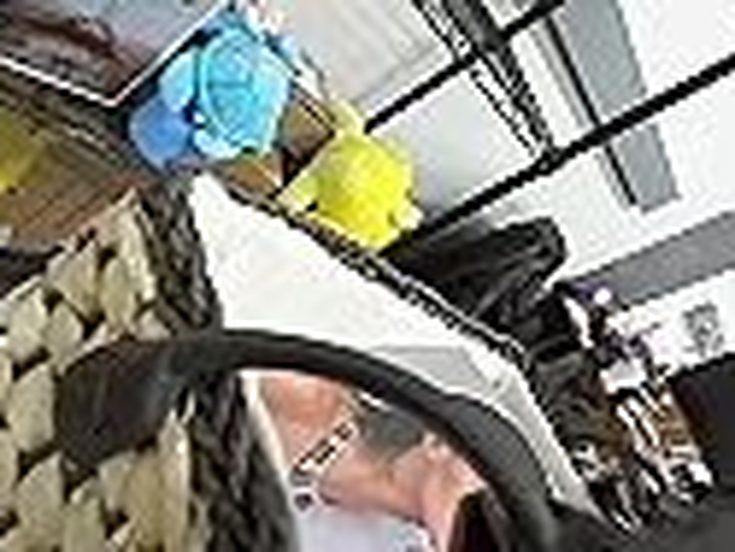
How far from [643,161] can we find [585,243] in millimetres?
447

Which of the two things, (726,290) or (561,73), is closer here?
(561,73)

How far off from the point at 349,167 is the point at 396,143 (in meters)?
0.492

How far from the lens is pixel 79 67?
644mm

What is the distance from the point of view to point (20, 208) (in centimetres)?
82.7

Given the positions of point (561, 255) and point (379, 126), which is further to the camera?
point (561, 255)

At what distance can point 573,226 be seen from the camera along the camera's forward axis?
1709 mm

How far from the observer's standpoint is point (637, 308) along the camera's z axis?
2.380 meters

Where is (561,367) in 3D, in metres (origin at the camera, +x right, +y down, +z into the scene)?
(1.005, 0.472, 2.650)

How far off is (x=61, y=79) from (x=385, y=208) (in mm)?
472

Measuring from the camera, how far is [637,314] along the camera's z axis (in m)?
2.461

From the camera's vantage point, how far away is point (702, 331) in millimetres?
2582

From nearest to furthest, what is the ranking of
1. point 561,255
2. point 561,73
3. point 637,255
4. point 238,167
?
point 238,167 → point 561,73 → point 561,255 → point 637,255

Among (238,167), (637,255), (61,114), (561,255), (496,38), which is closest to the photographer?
(61,114)

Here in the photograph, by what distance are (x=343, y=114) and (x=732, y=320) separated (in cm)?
274.3

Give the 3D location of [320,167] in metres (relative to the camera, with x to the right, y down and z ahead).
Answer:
(-0.076, -0.180, 0.888)

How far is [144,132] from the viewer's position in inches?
27.76

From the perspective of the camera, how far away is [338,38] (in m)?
1.052

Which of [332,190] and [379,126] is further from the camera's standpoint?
[379,126]

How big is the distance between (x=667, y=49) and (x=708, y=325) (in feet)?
6.226

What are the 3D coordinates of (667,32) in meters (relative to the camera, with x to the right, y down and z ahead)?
(0.648, -0.528, 1.105)

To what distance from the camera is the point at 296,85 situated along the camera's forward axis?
0.880 metres

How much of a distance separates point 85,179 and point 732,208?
1.925m
